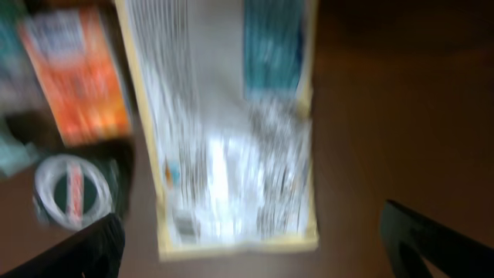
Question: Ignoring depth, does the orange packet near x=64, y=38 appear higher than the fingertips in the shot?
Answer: yes

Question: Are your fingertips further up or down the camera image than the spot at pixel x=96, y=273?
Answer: up

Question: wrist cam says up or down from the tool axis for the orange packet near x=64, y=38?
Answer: up

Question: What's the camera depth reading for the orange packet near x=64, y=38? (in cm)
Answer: 15.5 centimetres

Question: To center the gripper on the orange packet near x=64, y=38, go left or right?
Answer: left

